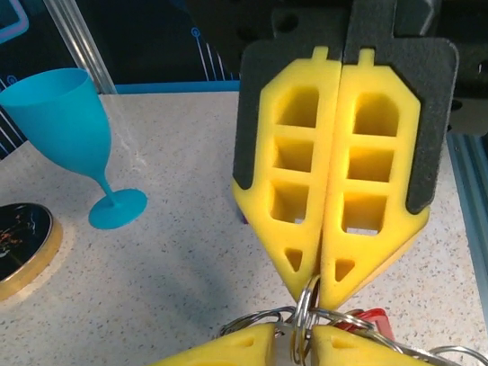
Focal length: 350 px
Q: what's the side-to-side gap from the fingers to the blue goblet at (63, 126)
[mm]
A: That's 218 millimetres left.
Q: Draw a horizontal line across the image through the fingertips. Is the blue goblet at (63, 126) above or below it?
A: In the image, the blue goblet at (63, 126) is above the fingertips.
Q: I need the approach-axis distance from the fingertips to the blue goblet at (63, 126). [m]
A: 0.259 metres in the pointing direction.
